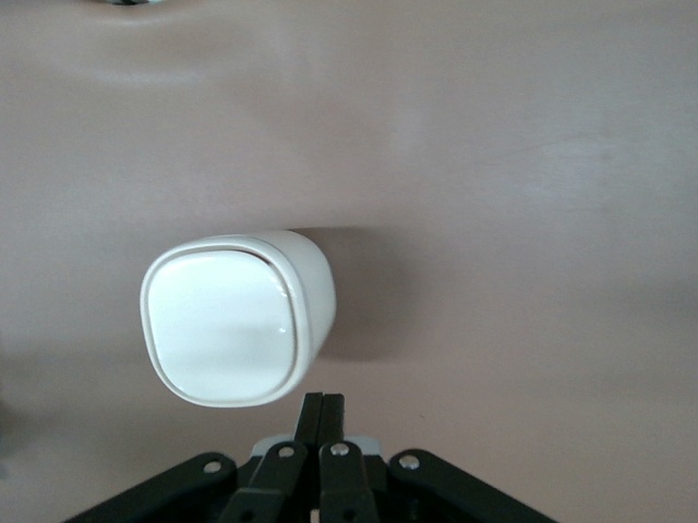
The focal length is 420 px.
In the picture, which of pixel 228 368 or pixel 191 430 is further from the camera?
pixel 191 430

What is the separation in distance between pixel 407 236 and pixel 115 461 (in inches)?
18.14

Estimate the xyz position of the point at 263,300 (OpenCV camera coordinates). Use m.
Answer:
(-0.066, 0.028, 0.306)

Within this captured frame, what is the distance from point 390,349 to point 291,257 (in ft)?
0.56

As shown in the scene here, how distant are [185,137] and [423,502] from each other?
1.440 feet

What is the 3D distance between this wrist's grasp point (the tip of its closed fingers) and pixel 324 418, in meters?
0.03

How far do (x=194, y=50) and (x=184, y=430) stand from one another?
0.43 m

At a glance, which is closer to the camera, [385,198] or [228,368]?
[228,368]

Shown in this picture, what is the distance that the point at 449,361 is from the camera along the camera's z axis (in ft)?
1.41

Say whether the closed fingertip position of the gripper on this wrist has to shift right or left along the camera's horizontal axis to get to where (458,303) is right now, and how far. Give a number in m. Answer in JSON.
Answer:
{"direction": "right", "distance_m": 0.114}

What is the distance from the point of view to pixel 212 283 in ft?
1.02

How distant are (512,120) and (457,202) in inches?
3.49

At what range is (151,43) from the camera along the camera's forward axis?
43.2 centimetres

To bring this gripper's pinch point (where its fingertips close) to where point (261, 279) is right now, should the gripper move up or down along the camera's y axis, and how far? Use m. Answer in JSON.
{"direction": "up", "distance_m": 0.041}

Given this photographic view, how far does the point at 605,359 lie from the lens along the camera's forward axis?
1.327 feet

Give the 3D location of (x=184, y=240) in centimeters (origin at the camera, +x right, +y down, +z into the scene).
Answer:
(-18.6, -2.4, 46.0)

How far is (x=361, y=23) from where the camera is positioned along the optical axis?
395mm

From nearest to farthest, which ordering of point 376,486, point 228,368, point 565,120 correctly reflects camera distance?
point 376,486
point 228,368
point 565,120

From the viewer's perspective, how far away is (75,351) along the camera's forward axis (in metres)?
0.51

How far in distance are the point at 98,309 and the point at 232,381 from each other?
0.892ft

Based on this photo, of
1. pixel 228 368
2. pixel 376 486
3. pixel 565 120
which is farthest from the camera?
pixel 565 120

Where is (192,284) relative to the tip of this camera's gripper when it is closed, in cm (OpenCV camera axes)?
(-11.0, -3.6, 15.7)

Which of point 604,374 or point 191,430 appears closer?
point 604,374

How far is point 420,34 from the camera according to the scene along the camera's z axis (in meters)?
0.39

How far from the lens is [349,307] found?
44.1 centimetres

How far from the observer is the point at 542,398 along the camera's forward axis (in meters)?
0.42

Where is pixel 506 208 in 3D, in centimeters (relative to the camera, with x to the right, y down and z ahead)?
(14.5, -5.1, 39.9)
